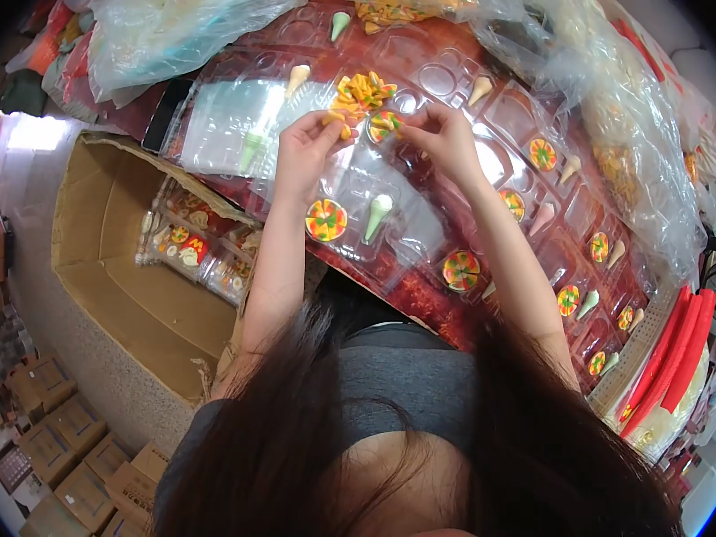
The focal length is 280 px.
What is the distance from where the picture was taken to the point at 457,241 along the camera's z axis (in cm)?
39.2

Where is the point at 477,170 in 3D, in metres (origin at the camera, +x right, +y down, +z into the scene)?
(0.129, -0.107, 0.267)

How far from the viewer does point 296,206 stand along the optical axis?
0.303 metres

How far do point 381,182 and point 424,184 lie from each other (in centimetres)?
6.2

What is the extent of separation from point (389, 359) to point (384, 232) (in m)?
0.204

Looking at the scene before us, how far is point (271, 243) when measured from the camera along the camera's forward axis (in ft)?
1.027

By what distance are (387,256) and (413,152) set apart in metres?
0.158

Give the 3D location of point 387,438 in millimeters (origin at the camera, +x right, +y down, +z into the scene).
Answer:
(23, 127, 179)

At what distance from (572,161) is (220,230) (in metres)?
0.844

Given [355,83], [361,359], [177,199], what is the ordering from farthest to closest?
[177,199] → [355,83] → [361,359]

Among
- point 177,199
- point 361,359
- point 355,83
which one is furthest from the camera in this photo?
point 177,199

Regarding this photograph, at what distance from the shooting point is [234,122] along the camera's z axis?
35.3cm

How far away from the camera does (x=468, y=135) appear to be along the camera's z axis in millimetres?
267

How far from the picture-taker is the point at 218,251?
0.715 metres

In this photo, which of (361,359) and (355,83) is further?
(355,83)

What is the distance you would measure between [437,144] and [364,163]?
136 millimetres

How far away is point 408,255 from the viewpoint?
0.396 m

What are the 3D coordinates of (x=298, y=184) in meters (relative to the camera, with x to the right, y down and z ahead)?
(-0.065, -0.093, 0.289)

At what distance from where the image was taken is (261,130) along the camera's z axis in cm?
36.4

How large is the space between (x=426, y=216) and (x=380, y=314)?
0.173m

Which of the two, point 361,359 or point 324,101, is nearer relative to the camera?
point 361,359

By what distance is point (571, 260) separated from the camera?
15.11 inches
